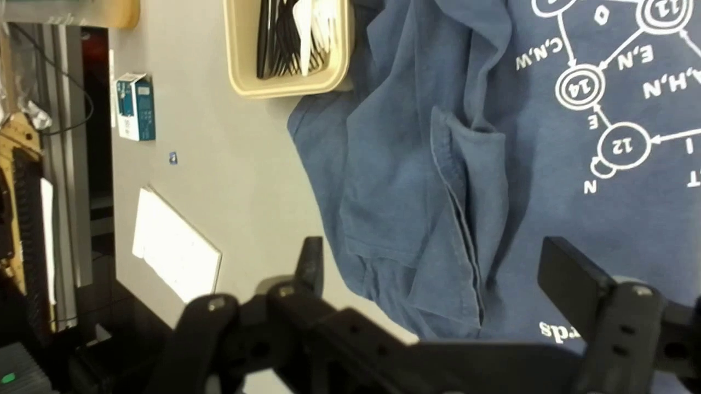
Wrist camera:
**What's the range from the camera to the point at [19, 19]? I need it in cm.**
The point at [19, 19] sits about 50.5 cm away.

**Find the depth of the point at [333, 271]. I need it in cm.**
I'd say 44.9 cm.

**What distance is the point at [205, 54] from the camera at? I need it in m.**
Depth: 0.515 m.

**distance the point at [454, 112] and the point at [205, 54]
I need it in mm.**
~351 mm

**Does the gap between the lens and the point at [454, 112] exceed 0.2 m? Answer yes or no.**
Yes.

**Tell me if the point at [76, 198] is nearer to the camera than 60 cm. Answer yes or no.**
No.

